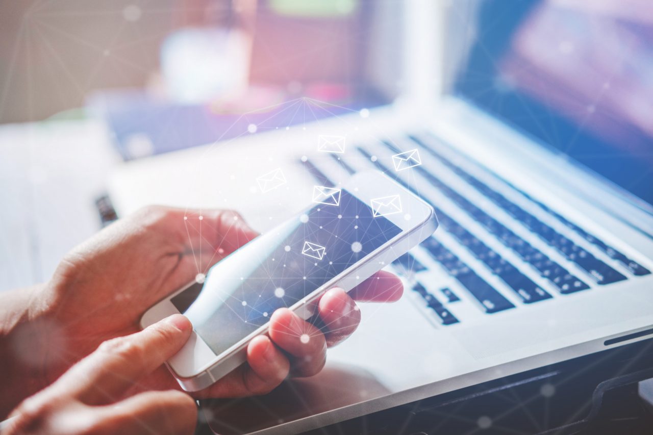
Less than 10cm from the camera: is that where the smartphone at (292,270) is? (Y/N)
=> N
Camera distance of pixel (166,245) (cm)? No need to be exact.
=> That's 27cm.
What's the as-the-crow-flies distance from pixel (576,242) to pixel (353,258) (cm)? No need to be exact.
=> Straight line: 11cm.
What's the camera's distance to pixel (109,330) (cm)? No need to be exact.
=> Roughly 26cm from the viewpoint.
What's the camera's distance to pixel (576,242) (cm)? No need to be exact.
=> I'd estimate 27cm.
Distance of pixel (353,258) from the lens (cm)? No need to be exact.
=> About 23cm from the camera.
